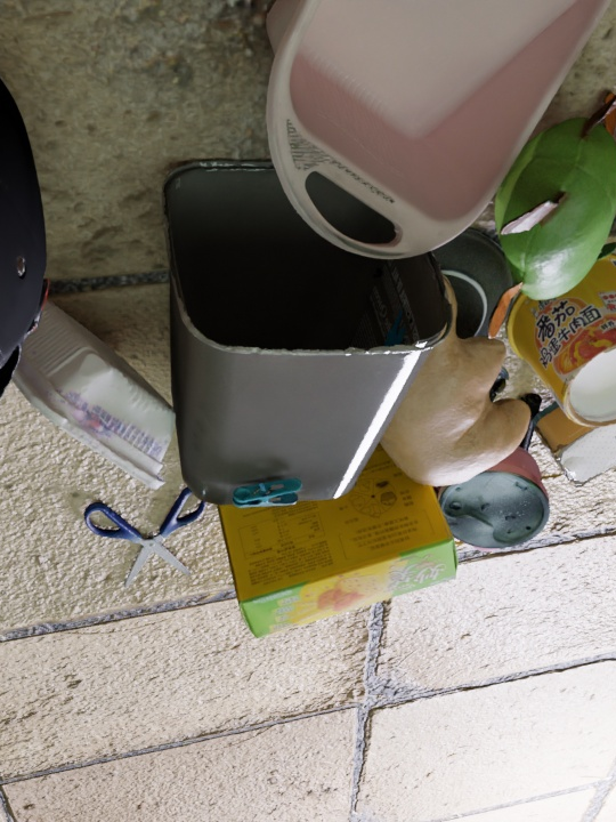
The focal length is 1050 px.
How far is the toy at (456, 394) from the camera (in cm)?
94.2
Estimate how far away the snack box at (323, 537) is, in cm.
102.9
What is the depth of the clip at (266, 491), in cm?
82.8
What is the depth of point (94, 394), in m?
0.79
